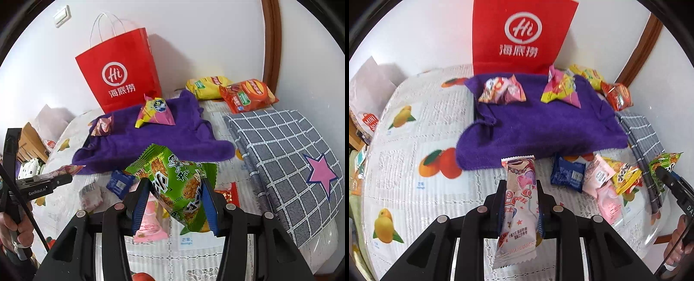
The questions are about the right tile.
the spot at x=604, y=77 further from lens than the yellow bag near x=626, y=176 yep
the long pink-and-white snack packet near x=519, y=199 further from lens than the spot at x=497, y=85 nope
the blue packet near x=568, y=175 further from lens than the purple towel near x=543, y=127 nope
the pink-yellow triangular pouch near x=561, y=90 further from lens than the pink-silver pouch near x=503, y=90 yep
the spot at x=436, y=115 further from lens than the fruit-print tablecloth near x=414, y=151 yep
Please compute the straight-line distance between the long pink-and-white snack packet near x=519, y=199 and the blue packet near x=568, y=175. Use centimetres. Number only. 13.0
